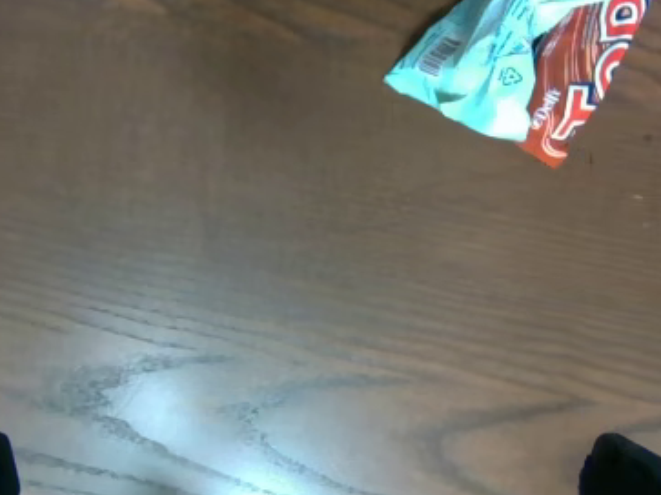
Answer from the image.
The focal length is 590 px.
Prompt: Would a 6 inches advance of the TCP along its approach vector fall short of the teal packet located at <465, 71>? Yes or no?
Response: yes

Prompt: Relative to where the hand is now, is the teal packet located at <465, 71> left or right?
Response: right

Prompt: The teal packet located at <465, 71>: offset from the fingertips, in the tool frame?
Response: 3.3 inches right; 1.0 inches up; 9.2 inches forward

